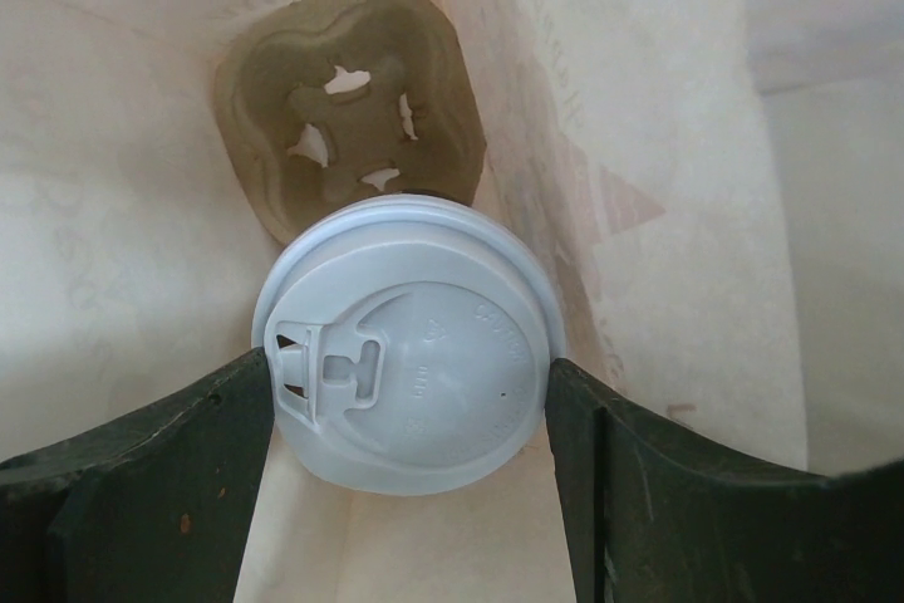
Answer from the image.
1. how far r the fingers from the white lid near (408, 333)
1.6 cm.
